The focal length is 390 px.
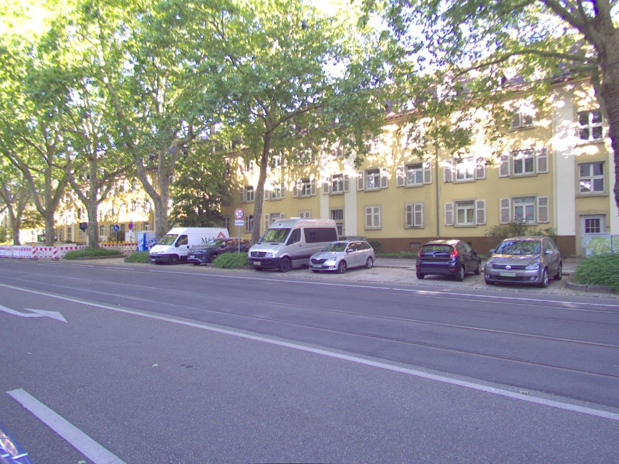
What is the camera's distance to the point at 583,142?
22.6 m

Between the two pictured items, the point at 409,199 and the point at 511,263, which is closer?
the point at 511,263

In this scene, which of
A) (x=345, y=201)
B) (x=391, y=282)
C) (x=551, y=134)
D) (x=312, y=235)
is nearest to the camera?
(x=391, y=282)

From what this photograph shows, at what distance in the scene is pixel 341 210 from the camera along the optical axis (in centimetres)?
3221

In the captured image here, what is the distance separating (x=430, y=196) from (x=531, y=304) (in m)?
20.1

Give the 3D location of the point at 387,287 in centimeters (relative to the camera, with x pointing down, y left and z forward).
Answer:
(167, -242, 1215)

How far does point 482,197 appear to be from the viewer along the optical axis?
25.8 meters

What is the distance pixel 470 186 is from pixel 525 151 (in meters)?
3.68

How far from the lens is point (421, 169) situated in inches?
1111

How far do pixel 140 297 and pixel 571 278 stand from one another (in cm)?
1477

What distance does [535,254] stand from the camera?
1252cm

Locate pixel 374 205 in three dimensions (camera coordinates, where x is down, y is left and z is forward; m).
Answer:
(-2.02, -5.05, 30.36)

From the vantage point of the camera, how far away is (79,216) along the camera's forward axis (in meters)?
61.1

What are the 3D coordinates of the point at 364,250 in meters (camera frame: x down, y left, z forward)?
(0.91, -2.69, 19.26)

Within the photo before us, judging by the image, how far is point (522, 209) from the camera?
24663mm

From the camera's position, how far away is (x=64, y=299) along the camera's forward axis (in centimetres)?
969

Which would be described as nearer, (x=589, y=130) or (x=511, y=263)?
(x=511, y=263)

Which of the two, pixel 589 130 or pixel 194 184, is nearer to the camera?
pixel 589 130

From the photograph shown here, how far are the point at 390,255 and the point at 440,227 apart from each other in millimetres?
4568

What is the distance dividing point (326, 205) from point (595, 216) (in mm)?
18049

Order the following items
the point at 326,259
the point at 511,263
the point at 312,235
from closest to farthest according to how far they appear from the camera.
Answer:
the point at 511,263, the point at 326,259, the point at 312,235

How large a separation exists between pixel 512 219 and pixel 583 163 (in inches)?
184

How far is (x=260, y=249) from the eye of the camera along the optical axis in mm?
18405
